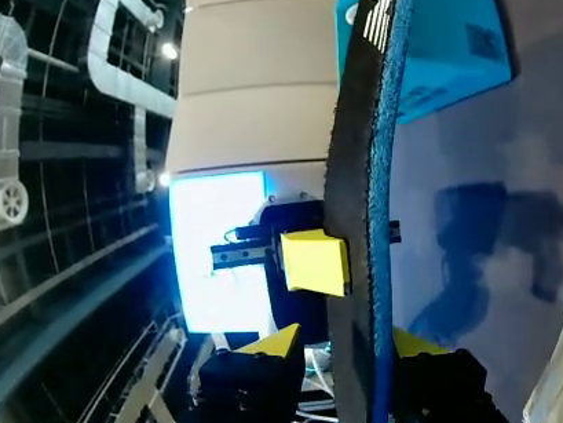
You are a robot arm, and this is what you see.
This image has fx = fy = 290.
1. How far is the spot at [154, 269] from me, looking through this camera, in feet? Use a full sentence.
In this image, the depth of the spot at [154, 269] is roughly 19.6 feet.
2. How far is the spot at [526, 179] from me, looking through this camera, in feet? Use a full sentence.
In this image, the depth of the spot at [526, 179] is roughly 0.8 feet.
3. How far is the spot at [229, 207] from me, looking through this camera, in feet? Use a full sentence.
In this image, the depth of the spot at [229, 207] is roughly 6.0 feet.
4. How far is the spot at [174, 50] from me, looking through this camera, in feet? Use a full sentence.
In this image, the depth of the spot at [174, 50] is roughly 17.0 feet.
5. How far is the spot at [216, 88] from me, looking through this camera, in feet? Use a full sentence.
In this image, the depth of the spot at [216, 88] is roughly 6.7 feet.
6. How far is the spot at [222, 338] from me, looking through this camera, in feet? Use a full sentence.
In this image, the depth of the spot at [222, 338] is roughly 7.8 feet.
